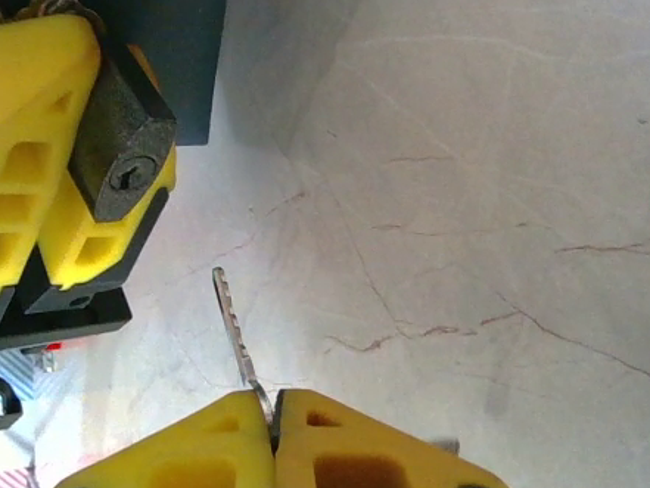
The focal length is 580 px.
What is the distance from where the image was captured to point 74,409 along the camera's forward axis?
1.592 feet

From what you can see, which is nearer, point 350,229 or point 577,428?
point 577,428

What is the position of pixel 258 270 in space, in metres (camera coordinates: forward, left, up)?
(0.210, 0.024, -0.009)

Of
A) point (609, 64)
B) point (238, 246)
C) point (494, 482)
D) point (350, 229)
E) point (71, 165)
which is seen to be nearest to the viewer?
point (494, 482)

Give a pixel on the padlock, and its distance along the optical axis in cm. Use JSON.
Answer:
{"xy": [127, 152], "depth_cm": 11.5}

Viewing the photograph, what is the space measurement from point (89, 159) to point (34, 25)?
0.031m

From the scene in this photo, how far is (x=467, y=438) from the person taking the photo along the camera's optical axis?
0.134 meters

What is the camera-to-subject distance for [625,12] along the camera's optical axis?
10.1 cm

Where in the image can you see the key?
(230, 322)

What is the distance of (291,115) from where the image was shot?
18.8 centimetres

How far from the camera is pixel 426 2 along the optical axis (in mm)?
138

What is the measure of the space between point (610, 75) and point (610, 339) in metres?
0.046

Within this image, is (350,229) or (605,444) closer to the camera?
(605,444)

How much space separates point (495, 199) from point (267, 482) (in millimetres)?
81

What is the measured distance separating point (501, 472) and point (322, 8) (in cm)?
13.2

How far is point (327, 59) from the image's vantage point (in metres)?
0.171

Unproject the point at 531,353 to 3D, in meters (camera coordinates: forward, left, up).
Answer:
(0.120, -0.040, -0.021)

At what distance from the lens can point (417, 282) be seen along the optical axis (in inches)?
5.67

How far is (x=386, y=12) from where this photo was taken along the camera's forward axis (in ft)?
0.489
